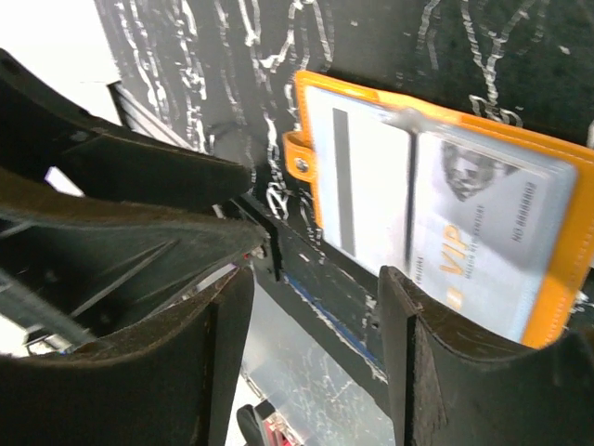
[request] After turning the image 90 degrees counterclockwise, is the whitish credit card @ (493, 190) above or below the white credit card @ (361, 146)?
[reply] above
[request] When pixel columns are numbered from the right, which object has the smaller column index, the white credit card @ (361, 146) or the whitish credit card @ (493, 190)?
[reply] the whitish credit card
